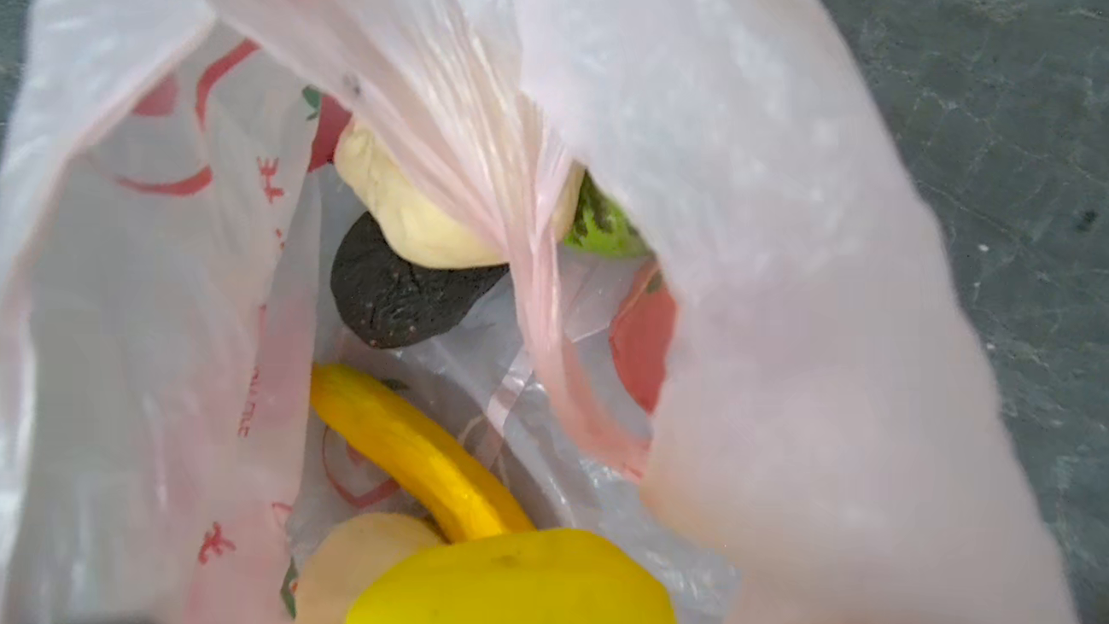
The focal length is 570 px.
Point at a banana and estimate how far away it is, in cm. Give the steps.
Location: (419, 456)
Opposite edges: (395, 481), (443, 429)
Size in pixels = sqrt((443 - 395)^2 + (481 - 429)^2) = 71 px
Actual size: about 2.7 cm
Distance = focal length * actual size / size in pixels = 570 * 2.7 / 71 = 21.7 cm
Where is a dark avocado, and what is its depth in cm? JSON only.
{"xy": [403, 294], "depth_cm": 22.1}
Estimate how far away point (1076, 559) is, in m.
0.220
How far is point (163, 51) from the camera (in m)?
0.089
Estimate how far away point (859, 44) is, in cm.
24.0
